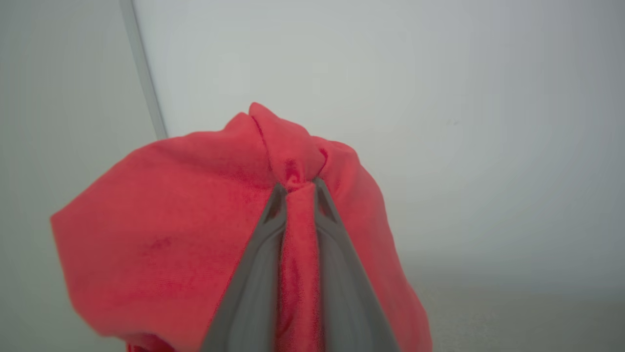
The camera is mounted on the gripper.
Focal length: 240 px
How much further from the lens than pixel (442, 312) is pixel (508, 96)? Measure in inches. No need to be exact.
~2in

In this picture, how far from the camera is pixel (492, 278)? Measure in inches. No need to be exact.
~22in

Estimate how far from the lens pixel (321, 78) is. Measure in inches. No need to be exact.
~19in

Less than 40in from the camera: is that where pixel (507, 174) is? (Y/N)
Y

